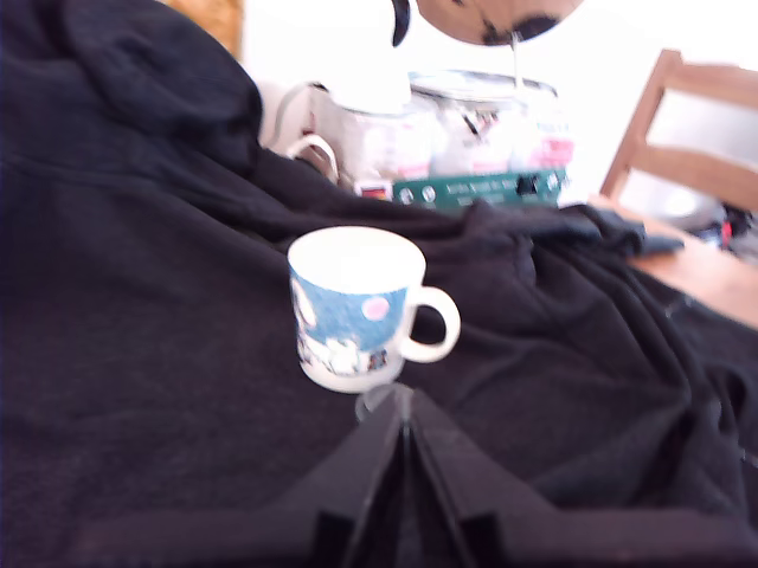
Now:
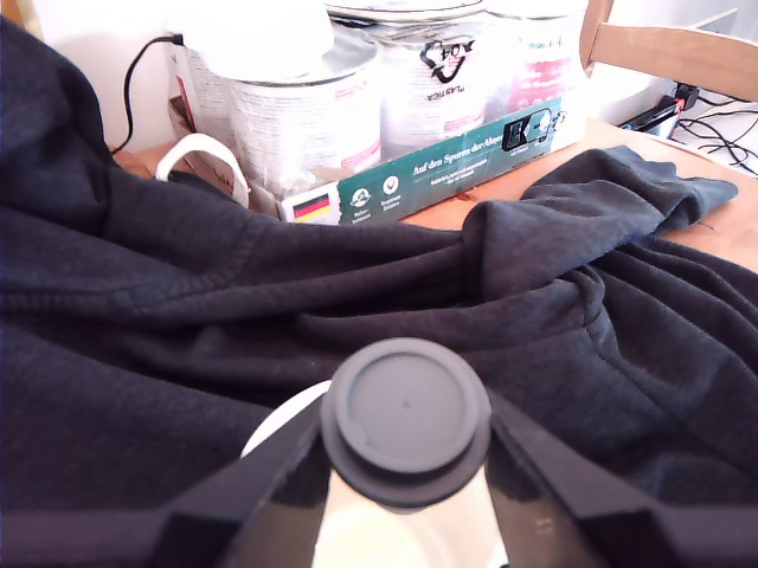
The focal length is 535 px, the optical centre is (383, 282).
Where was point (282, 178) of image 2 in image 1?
[358, 169]
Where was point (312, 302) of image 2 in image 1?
hidden
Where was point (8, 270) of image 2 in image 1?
[196, 179]
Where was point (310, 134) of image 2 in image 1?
[382, 146]
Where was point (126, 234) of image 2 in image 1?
[259, 184]
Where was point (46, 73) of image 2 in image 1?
[242, 87]
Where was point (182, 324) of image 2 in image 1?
[279, 231]
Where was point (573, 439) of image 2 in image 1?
[488, 318]
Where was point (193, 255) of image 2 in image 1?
[295, 202]
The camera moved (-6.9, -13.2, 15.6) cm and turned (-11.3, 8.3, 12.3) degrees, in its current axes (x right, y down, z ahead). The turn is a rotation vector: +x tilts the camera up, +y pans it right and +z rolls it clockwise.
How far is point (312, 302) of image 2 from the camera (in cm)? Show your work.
Match in image 1: hidden, so can't triangulate
Depth ~ 30.3 cm
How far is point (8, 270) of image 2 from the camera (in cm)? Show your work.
Match in image 1: (196, 179)
Lens distortion: small
Without the rotation = (196, 179) rotated by (11.3, -8.3, -12.3) degrees = (58, 111)
Parallax in y = 111 - 270 = -159 px
Pixels from centre = 111 - 282 = -171 px
Depth = (focal length * move down - pixels from centre * move ahead) / parallax = (535 * (-13.2) - (-171) * 15.6) / (-159) = (-7062 - (-2667.6)) / (-159) = -4394.4 / (-159) = 27.6 cm
